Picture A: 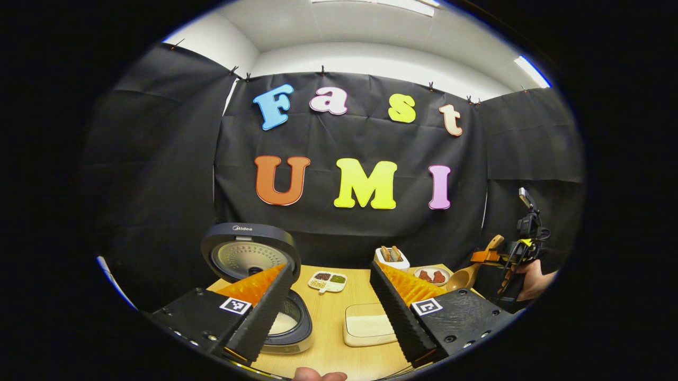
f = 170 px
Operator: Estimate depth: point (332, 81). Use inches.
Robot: Approximately 33.6 in.
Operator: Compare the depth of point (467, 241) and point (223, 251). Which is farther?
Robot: Point (467, 241) is further away.
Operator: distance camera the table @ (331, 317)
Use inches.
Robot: The camera is 15.3 in from the table @ (331, 317).
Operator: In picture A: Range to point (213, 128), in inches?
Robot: 28.6 in or so.
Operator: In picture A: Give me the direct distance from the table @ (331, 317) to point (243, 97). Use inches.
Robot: It's about 54.0 in.
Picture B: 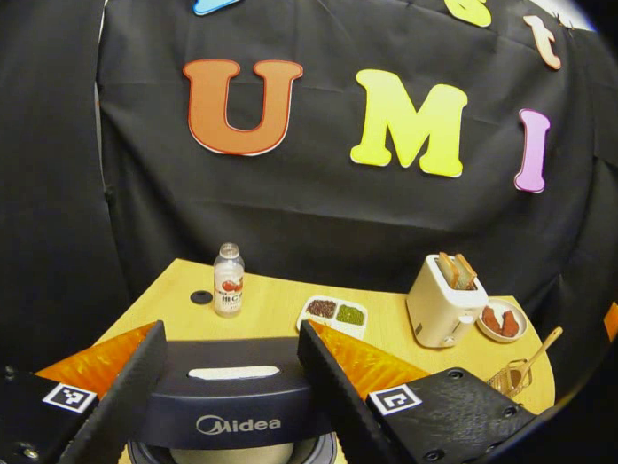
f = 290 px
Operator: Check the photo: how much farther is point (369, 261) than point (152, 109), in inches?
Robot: Depth difference is 7.6 in.
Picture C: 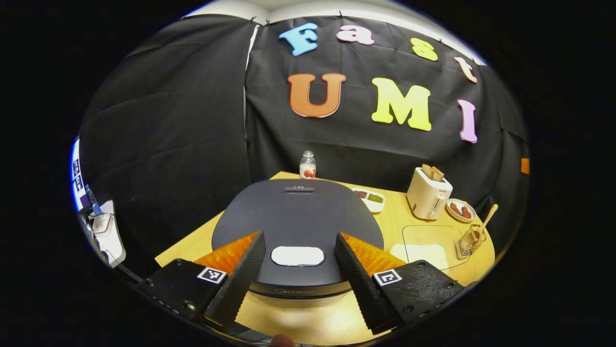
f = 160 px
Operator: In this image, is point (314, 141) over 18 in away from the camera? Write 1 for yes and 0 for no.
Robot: 1
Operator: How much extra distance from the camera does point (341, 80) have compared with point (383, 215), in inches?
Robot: 7.1 in farther.
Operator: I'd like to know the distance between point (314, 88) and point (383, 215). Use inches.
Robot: Just about 29.1 in.
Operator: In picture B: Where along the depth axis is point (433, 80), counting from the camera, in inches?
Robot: About 23.9 in from the camera.
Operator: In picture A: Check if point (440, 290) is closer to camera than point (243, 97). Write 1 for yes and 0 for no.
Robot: 1
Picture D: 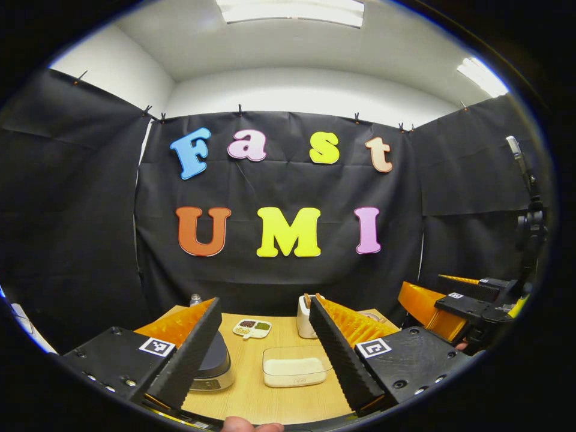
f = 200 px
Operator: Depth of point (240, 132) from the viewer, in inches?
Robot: 39.4 in, roughly.
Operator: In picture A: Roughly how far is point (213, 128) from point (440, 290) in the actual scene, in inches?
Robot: They're about 44.7 in apart.
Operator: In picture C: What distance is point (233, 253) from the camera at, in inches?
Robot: Maybe 3.9 in.
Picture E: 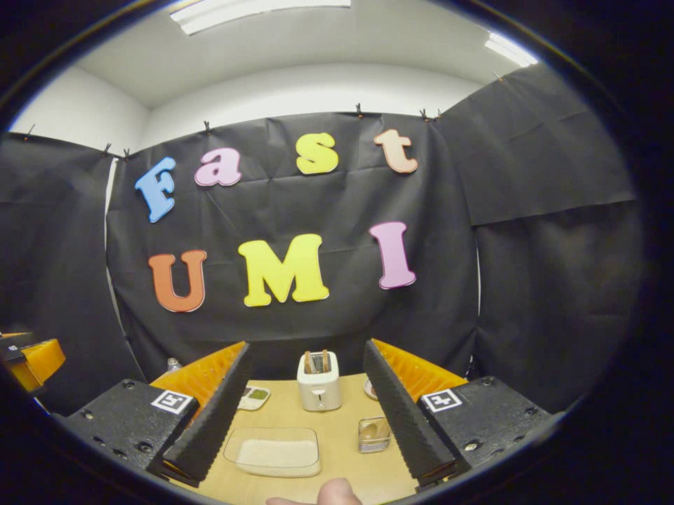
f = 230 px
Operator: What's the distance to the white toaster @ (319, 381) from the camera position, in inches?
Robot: Looks like 20.8 in.
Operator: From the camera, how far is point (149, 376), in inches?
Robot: Estimated at 26.6 in.
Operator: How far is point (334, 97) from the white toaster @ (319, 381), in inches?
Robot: Just about 62.3 in.
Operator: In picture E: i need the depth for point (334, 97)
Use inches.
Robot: 41.9 in, roughly.
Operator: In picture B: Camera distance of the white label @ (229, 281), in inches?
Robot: Maybe 19.4 in.
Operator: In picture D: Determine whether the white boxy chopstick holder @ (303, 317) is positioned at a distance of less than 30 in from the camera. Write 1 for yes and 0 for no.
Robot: 1
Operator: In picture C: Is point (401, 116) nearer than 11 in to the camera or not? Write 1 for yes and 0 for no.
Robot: 0
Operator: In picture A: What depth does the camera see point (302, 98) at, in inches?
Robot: About 33.8 in.
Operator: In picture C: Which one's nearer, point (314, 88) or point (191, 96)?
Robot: point (191, 96)
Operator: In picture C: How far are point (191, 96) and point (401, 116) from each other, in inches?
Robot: They're about 40.8 in apart.
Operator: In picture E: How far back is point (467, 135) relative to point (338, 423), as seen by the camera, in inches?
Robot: 17.3 in, approximately.
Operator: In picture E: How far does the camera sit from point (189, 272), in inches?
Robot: 32.0 in or so.
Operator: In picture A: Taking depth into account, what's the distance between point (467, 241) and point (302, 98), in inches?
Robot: 53.9 in
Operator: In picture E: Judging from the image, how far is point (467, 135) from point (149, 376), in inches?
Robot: Close to 88.1 in.
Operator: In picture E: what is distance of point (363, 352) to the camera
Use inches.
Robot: Close to 34.1 in.
